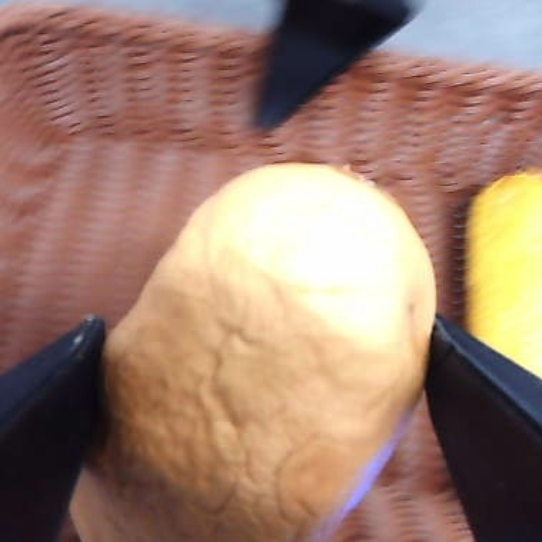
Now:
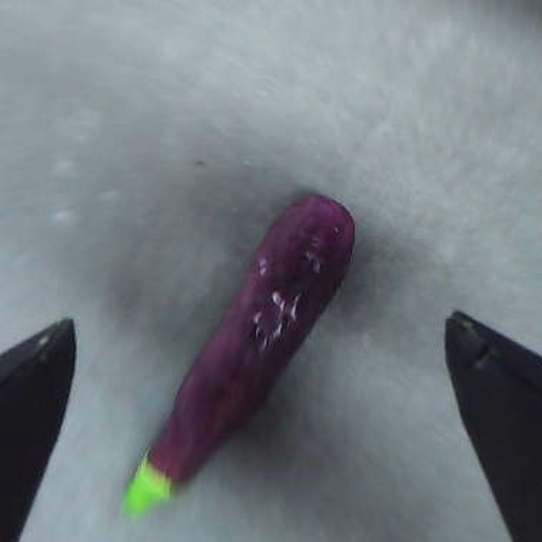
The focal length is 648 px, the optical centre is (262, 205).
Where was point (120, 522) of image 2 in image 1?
out of view
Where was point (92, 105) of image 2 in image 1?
out of view
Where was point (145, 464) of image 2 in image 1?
out of view
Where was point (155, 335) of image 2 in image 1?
out of view
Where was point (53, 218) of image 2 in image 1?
out of view
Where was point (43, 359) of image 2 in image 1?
on the gripper
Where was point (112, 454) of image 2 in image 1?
out of view
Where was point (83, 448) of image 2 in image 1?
out of view
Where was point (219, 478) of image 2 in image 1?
out of view
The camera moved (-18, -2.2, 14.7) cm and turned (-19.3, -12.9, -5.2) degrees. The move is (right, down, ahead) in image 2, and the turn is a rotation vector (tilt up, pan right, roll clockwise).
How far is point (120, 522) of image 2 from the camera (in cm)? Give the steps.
In image 1: out of view, so can't triangulate
Depth ≈ 32.8 cm
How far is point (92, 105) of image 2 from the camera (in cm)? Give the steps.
In image 1: out of view, so can't triangulate
Depth ≈ 40.5 cm
